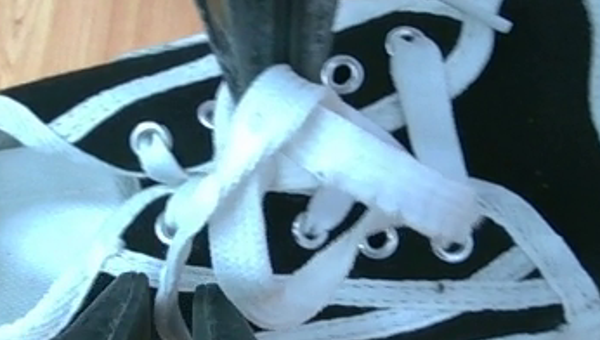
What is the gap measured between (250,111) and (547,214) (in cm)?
8.5

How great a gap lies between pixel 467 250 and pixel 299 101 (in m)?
0.072

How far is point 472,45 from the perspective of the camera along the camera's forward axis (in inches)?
6.62

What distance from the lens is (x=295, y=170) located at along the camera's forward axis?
11.4 centimetres

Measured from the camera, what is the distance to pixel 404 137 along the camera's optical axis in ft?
0.547

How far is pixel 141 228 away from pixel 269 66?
0.057 m

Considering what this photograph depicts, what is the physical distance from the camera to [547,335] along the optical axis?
0.167m

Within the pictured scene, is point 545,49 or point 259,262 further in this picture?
point 545,49

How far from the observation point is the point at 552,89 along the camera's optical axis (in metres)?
0.171

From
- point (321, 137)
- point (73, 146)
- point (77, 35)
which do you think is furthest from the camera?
point (77, 35)

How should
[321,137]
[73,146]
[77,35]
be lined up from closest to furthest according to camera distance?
1. [321,137]
2. [73,146]
3. [77,35]

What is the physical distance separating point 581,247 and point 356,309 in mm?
48

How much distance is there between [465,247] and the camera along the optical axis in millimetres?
164

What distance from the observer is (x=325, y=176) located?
11.2 cm

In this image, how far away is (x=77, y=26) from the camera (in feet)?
0.813

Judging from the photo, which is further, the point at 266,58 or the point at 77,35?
the point at 77,35

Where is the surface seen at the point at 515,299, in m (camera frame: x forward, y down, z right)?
(0.163, 0.027, 0.045)

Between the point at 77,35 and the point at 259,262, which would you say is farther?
the point at 77,35

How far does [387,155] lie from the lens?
113mm

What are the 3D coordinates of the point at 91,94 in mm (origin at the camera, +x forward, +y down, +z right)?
(157, -16, -45)

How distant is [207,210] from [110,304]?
2.9 cm

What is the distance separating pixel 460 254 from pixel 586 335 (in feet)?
0.107

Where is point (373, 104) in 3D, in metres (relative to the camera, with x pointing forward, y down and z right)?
(0.164, -0.014, 0.015)
